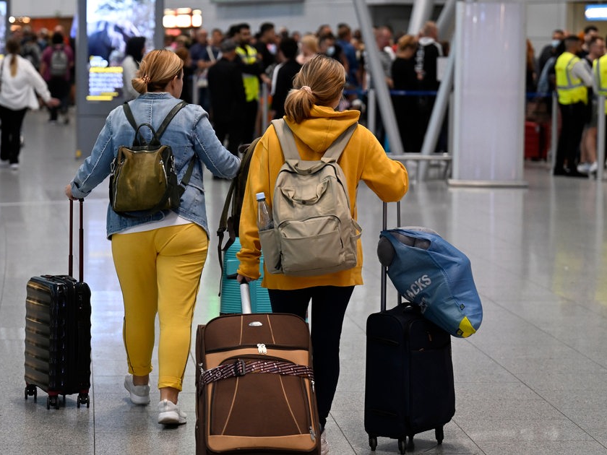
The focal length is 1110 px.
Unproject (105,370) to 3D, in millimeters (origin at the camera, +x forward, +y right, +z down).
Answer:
(5227, -941, 680)

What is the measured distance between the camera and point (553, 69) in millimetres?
17091

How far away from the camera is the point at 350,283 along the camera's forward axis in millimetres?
3881

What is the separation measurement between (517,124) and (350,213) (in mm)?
10416

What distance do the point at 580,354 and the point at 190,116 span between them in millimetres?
2547

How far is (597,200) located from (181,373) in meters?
9.14

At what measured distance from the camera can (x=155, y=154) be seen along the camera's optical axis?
4194 millimetres

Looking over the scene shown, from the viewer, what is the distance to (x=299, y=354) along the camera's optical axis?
3.60m

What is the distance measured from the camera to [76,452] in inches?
159

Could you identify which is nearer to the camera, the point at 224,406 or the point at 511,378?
the point at 224,406

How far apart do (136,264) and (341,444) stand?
107cm

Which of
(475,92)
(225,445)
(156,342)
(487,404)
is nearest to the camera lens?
(225,445)

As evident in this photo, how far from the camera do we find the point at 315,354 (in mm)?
4018

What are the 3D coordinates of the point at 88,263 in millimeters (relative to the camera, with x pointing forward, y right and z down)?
(8055, -1572, 262)

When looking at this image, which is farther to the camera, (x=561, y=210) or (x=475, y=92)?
(x=475, y=92)

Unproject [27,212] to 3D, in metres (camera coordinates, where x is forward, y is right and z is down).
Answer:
(10.82, -2.71, -0.15)

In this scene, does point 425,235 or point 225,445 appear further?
point 425,235

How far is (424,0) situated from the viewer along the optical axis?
18.2 m

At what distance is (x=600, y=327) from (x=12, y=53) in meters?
11.5

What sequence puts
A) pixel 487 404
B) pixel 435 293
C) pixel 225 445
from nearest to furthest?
1. pixel 225 445
2. pixel 435 293
3. pixel 487 404

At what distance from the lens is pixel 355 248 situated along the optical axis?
12.3 feet

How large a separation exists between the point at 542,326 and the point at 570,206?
587 cm

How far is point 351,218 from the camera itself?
3732 millimetres
